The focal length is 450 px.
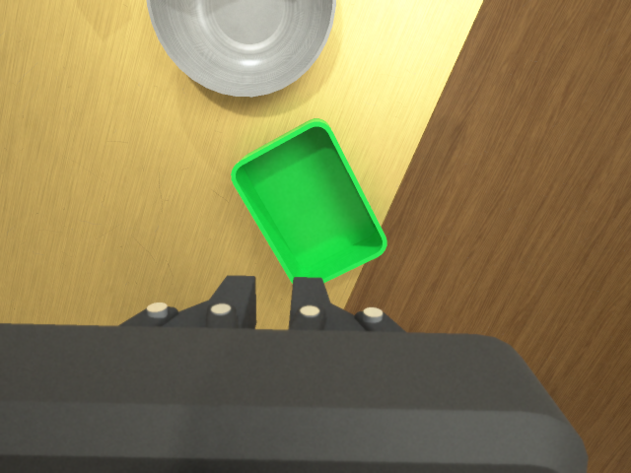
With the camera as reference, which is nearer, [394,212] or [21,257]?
[21,257]

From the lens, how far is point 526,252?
1.329 metres

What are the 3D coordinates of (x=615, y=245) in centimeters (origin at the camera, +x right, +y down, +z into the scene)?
(88.8, 2.8, 132.3)

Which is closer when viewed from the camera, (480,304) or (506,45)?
(506,45)

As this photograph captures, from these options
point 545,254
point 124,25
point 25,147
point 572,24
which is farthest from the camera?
point 545,254

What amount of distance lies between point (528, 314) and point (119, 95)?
1334 millimetres

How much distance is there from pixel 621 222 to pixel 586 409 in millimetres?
653

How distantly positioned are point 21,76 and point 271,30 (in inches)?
9.88

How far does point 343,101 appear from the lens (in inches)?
17.63

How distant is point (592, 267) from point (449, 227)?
18.08 inches

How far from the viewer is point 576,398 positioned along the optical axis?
1486mm

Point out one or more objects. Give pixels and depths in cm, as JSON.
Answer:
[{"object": "bin", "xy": [309, 203], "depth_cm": 47.6}, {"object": "bowl", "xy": [243, 40], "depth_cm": 42.7}]

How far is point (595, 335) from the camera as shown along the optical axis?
1414mm

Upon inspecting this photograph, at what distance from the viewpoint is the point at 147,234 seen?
48.9cm

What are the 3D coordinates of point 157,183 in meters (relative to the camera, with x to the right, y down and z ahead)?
(-0.167, -0.056, 0.472)

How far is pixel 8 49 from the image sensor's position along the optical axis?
43.2 centimetres

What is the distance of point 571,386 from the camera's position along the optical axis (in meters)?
1.472

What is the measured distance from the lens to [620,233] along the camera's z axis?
1.311 m
